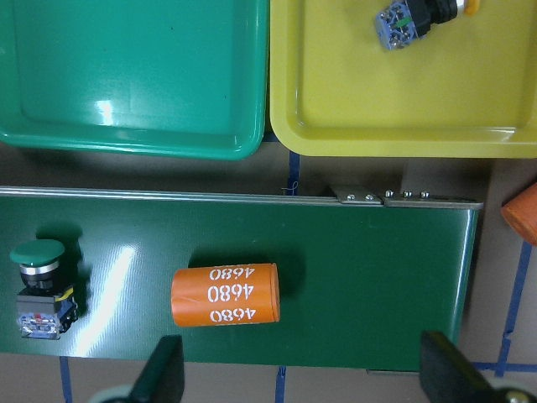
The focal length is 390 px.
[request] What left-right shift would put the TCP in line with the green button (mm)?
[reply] The arm's lateral step to align the jaws with the green button is 199 mm to the left.
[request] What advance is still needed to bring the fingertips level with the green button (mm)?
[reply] Projected onto the approach axis, the distance from the fingertips to the green button comes to 154 mm.
